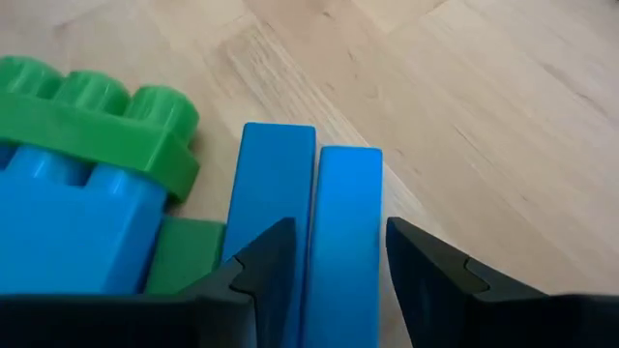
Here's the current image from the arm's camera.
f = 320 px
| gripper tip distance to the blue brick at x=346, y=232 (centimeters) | 0.2 |
